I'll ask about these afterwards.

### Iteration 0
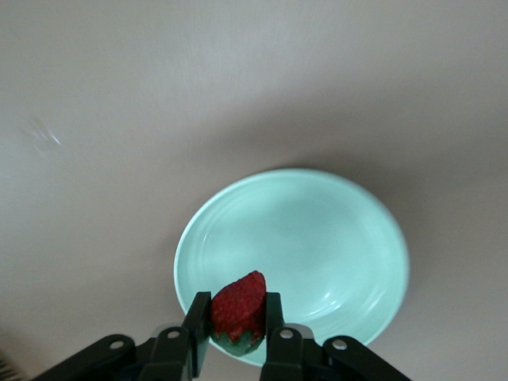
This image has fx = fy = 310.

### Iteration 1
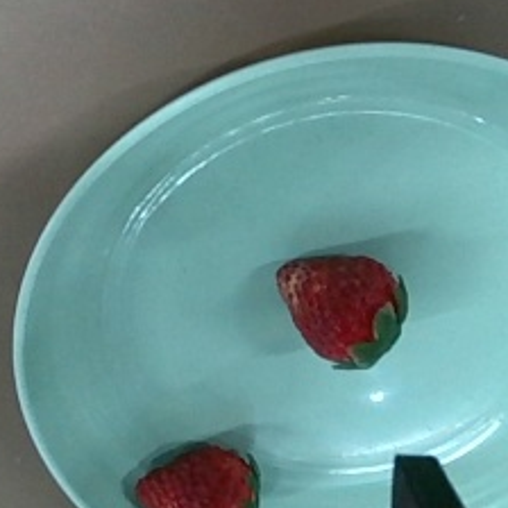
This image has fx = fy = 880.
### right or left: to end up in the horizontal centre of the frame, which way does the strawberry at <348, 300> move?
Left

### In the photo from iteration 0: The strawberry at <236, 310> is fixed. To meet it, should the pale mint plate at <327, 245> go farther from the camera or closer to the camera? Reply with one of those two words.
Closer

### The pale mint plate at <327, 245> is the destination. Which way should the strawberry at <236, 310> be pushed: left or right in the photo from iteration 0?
Right

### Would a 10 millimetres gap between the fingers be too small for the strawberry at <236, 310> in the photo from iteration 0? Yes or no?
Yes

